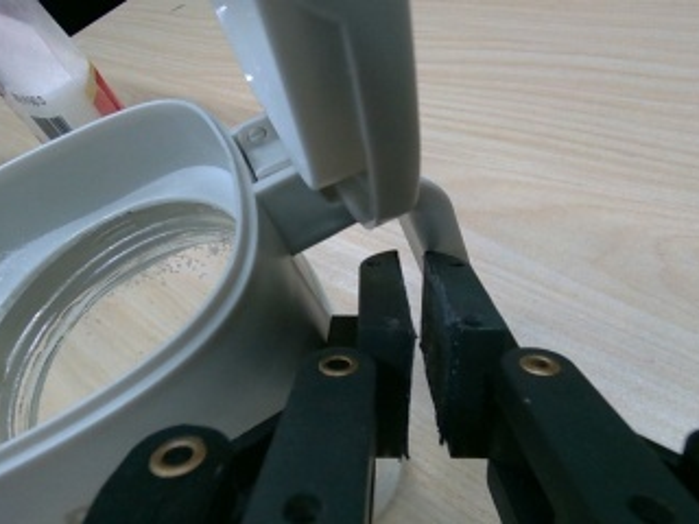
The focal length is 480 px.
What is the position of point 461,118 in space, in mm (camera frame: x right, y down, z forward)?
(57, -73, 238)

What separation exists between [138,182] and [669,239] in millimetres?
172

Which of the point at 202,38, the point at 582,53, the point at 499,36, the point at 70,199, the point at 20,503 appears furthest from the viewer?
the point at 202,38

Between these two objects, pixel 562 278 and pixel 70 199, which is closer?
pixel 70 199

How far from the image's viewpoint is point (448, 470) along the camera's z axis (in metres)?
0.14

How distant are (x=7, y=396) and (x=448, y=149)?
0.630 feet

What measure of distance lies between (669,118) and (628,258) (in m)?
0.08

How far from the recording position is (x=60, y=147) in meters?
0.11

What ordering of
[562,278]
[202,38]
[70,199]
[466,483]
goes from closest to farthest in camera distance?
[70,199] → [466,483] → [562,278] → [202,38]

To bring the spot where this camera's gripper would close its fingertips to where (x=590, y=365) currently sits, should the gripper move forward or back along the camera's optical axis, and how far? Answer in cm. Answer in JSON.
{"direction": "forward", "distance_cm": 3.4}

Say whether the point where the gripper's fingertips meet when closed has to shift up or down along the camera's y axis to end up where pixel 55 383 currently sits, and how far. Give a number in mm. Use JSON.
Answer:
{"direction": "down", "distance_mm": 46}

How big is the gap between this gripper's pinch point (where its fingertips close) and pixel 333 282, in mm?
88

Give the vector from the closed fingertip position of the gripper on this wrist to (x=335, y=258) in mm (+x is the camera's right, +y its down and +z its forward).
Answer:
(-19, -8, 93)

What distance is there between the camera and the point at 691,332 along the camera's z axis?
0.14m

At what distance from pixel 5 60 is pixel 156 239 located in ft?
0.59

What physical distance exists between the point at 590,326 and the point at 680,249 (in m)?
0.04

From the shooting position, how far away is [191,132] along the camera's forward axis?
0.10 meters

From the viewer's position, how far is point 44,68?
0.754 feet

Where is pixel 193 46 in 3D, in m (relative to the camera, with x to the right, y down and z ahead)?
(-0.128, -0.177, 0.393)

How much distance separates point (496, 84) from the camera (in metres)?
0.25

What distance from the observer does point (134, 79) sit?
387 mm

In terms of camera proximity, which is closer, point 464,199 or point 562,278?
point 562,278

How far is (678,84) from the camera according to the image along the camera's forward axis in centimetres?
21.0

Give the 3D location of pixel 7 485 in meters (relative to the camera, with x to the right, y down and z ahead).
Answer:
(-0.040, 0.026, 0.057)

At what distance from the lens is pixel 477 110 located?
0.787 feet

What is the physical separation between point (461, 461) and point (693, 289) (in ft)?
0.31

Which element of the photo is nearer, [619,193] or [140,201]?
[140,201]
